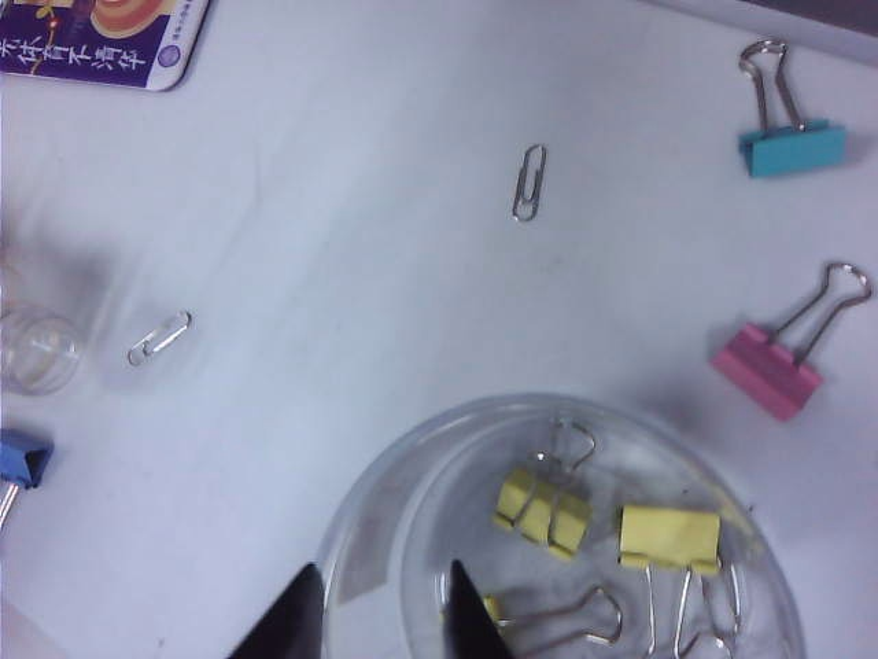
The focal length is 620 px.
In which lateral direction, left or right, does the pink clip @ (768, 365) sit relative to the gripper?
To grasp the pink clip @ (768, 365), the jaws have to slide right.
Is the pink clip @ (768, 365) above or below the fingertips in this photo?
The pink clip @ (768, 365) appears above the fingertips in the photo.
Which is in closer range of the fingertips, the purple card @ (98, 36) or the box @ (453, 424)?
Of the box @ (453, 424) and the purple card @ (98, 36), the fingertips are closer to the box.
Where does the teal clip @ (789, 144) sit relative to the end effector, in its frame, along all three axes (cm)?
To bring the fingertips to the teal clip @ (789, 144), the gripper must move 10.7 centimeters right, 3.1 centimeters up and 12.6 centimeters forward.
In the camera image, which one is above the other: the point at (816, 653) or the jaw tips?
The jaw tips appear above the point at (816, 653) in the camera image.
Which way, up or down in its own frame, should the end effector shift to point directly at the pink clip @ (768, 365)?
For pointing at the pink clip @ (768, 365), the required vertical shift in the gripper frame is down.
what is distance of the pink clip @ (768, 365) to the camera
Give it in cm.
The pink clip @ (768, 365) has a depth from the camera of 17.7 centimeters.
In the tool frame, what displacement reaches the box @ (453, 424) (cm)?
Using the gripper's own axes, the move from the fingertips to the box @ (453, 424) is 0.9 centimeters right, 5.1 centimeters down and 9.4 centimeters forward.
